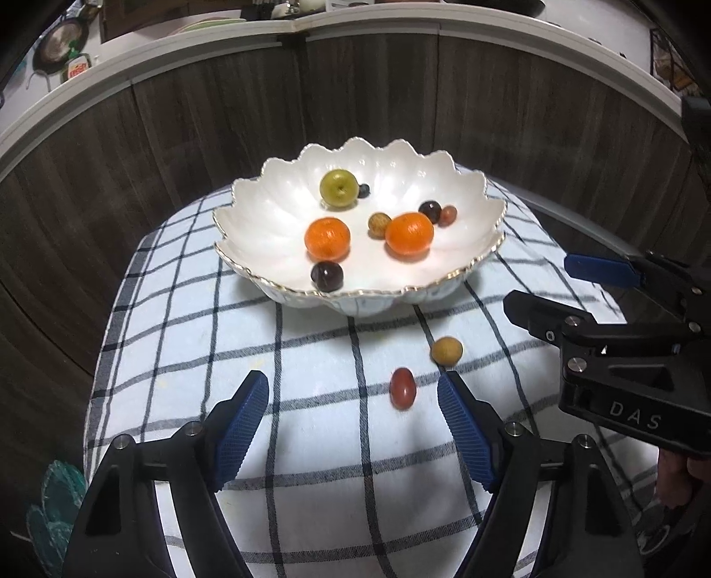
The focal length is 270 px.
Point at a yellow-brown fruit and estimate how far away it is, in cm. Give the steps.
Pixel: (447, 350)
Edge pixels: (436, 363), (456, 338)
Apparent size = √((456 − 436)² + (363 − 338)²) = 32 px
Real size ≈ 2.3 cm
Distance from the camera = focal length × real size / apparent size = 270 × 2.3 / 32 = 19.4 cm
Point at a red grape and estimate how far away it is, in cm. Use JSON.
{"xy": [403, 388], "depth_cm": 17.2}
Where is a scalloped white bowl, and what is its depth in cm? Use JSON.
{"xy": [276, 227], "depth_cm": 30.0}
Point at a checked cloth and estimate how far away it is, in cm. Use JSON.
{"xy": [187, 338], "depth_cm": 21.9}
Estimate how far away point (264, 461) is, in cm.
15.3
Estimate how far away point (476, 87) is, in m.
0.375
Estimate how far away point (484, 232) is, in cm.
23.1
